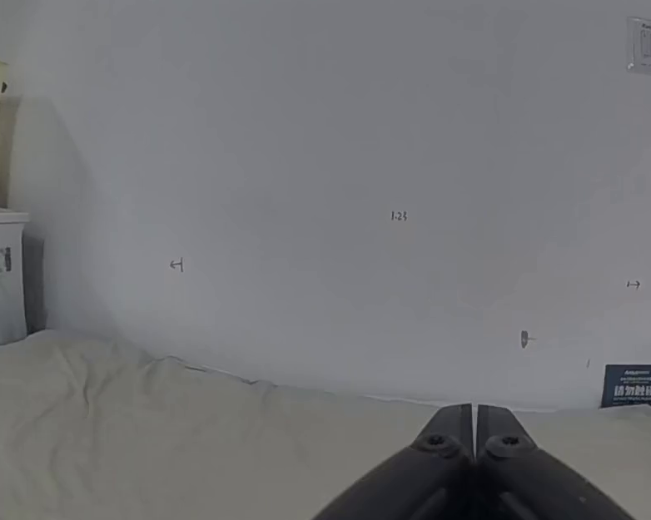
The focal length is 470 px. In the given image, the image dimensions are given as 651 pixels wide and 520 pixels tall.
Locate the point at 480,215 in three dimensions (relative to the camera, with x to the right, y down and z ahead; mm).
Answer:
(376, -106, 1107)

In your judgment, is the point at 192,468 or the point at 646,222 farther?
the point at 646,222

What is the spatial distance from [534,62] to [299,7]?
2.170 ft

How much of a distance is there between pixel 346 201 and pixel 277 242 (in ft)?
0.72

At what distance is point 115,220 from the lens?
1.45m

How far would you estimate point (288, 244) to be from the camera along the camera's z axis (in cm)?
126.3

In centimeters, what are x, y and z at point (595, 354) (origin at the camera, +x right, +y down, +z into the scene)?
(66.4, 26.0, 104.7)

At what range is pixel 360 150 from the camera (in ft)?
3.88

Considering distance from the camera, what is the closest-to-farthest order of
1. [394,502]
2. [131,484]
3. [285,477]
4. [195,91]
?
[394,502] < [131,484] < [285,477] < [195,91]

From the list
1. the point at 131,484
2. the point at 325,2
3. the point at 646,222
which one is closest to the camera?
the point at 131,484

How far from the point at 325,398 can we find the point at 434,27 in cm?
97.8

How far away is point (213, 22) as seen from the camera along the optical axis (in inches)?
50.50

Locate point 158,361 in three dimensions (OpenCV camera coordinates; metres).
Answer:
(-0.477, 0.282, 1.290)

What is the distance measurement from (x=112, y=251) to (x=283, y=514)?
106.2 cm

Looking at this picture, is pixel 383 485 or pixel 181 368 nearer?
pixel 383 485

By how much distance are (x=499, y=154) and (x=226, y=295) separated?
32.57 inches

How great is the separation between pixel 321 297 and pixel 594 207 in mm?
736

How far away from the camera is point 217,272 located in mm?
1337

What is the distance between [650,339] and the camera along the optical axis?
998 millimetres

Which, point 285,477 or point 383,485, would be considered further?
point 285,477

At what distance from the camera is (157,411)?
998mm

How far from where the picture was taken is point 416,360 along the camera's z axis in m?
1.19

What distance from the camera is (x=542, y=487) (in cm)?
7.2
